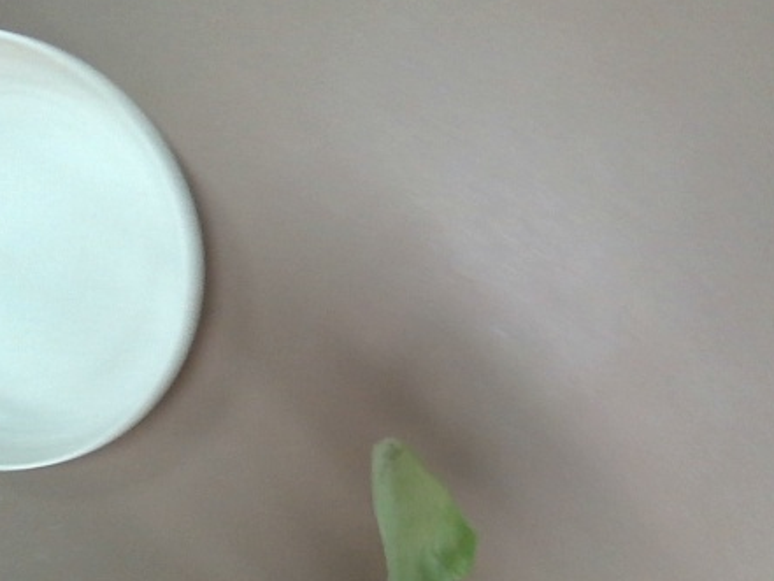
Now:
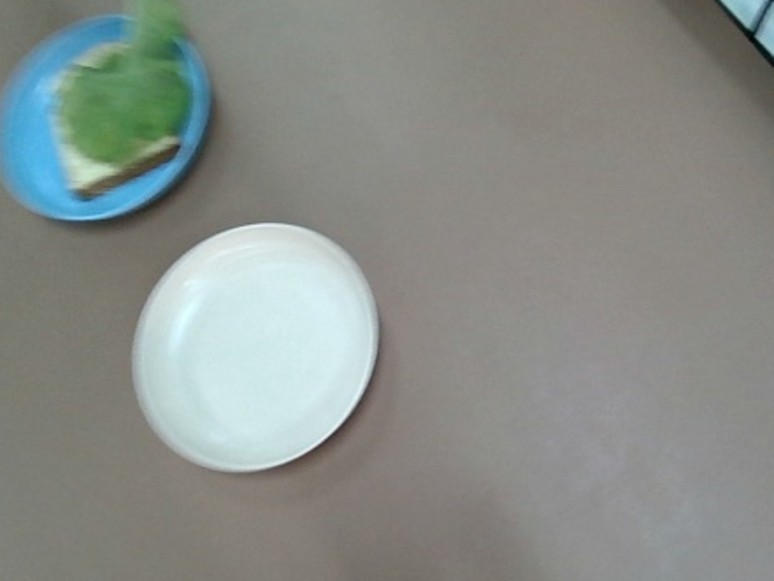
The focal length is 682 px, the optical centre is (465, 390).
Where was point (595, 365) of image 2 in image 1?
[549, 197]
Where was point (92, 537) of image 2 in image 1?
out of view
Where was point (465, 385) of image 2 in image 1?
[354, 261]
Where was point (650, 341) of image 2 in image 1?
[627, 144]
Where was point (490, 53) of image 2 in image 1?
out of view
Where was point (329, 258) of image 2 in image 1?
[66, 79]
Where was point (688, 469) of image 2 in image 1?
[701, 333]
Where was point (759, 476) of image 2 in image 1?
out of view
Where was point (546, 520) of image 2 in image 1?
[511, 439]
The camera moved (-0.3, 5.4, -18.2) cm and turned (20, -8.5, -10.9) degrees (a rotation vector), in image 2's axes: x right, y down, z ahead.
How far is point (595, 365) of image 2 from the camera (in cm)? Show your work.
In image 1: (549, 197)
Lens distortion: small
With the camera's turn undone = (549, 197) rotated by (-20, 8.5, 10.9) degrees = (663, 466)
Parallax in y = 466 - 365 = 101 px
Pixels from centre = 466 - 390 = 76 px
Depth = (focal length × move down - pixels from centre × move ahead) / parallax = (682 × 5.4 - 76 × (-18.2)) / 101 = (3682.8 - (-1383.2)) / 101 = 5066 / 101 = 50.2 cm
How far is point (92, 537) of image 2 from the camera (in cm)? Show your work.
In image 1: out of view, so can't triangulate
Estimated depth ≈ 54.2 cm
